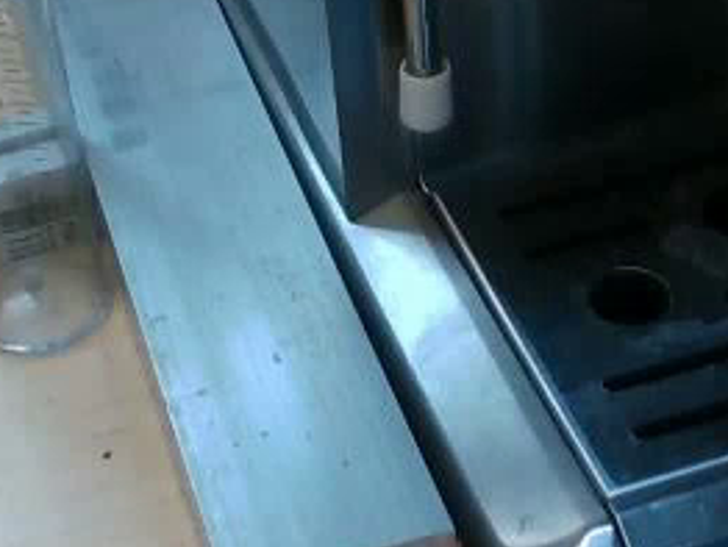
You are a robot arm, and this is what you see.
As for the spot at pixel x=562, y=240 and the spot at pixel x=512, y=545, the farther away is the spot at pixel x=562, y=240.
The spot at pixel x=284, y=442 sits 37.6 cm from the camera.
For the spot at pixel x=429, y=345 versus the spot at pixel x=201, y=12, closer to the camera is the spot at pixel x=429, y=345.
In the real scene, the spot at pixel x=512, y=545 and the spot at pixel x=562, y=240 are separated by 9.2 cm, point to point.
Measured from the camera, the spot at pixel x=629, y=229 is 41.3 cm away.
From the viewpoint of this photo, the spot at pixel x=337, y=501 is 36.2 cm away.
